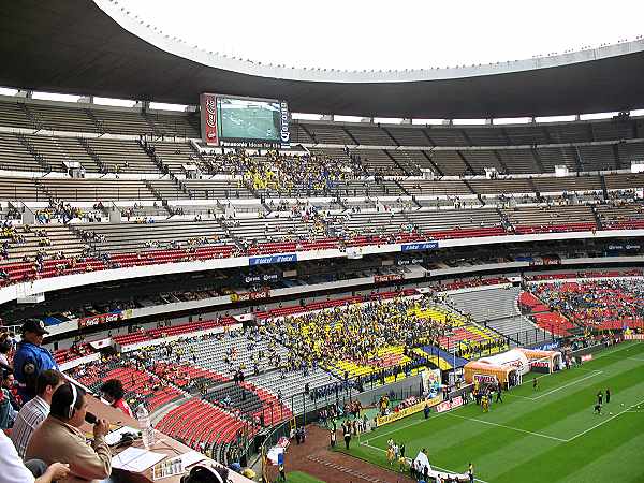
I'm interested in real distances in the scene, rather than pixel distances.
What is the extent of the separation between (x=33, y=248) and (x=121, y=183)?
11.1m

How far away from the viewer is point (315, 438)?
1109 inches

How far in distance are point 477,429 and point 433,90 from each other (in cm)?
3403

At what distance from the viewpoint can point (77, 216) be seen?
3659 cm

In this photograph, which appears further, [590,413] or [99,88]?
[99,88]

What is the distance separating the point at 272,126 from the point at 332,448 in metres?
31.5

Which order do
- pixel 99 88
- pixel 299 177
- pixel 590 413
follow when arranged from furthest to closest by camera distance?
pixel 299 177 → pixel 99 88 → pixel 590 413

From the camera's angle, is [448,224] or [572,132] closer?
[448,224]

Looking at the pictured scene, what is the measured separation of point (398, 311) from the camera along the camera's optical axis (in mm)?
45531

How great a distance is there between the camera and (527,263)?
188 ft

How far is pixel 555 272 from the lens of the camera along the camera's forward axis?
58.2m

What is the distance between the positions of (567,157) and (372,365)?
40.5 m

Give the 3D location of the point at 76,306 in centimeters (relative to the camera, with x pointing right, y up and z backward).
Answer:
(-1335, -353, -3366)

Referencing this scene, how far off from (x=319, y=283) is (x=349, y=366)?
10540 mm

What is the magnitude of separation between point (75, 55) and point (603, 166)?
52077mm

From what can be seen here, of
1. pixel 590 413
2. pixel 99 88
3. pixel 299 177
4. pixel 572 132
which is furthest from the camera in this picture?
pixel 572 132

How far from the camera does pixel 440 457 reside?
2520 cm

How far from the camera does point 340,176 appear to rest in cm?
5481

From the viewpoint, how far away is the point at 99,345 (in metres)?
32.4

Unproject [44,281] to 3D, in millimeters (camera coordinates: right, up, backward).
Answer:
(-12705, -1843, -28312)

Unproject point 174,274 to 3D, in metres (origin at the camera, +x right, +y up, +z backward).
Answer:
(-9.32, -2.07, -39.06)

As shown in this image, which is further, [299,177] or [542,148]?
[542,148]

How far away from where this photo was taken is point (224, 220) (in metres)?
44.1
